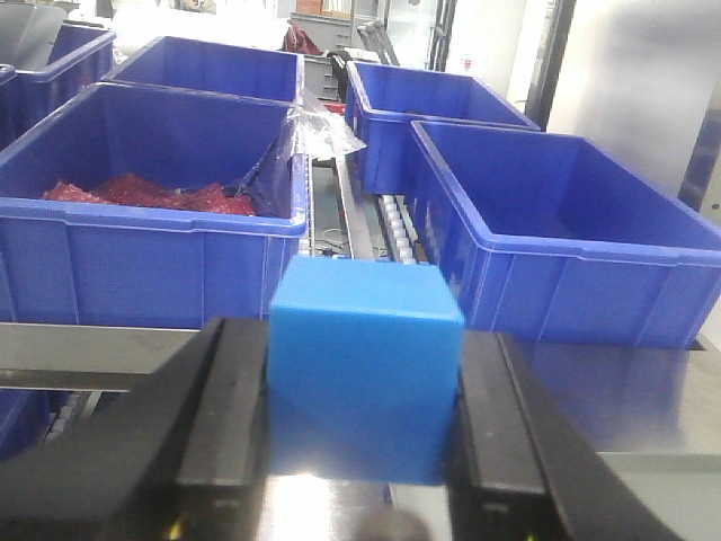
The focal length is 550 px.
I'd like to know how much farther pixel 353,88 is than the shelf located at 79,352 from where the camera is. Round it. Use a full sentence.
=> Relative to the shelf located at 79,352, pixel 353,88 is further back by 70 cm.
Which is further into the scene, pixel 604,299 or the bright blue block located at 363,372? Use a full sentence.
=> As for pixel 604,299 and the bright blue block located at 363,372, the farther away is pixel 604,299.
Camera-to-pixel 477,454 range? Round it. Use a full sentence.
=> Pixel 477,454 appears at a camera distance of 8 cm.
